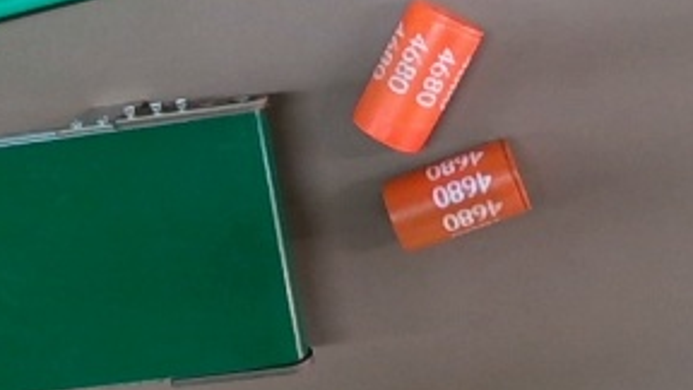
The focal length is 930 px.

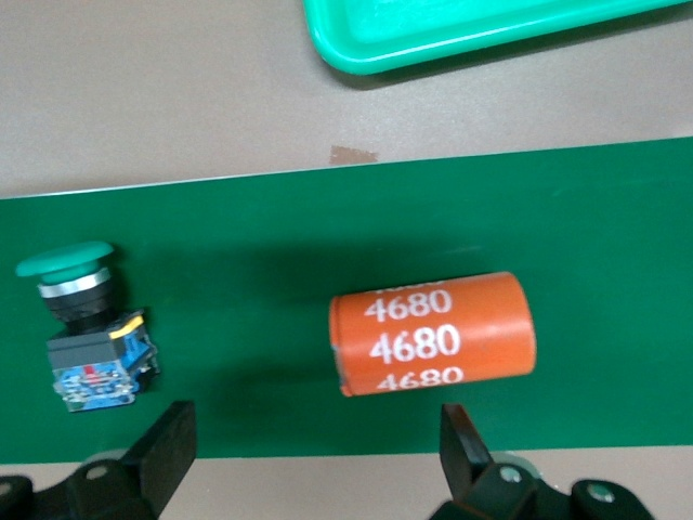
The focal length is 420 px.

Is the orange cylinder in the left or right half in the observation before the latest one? Right
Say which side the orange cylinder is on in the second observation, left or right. Right
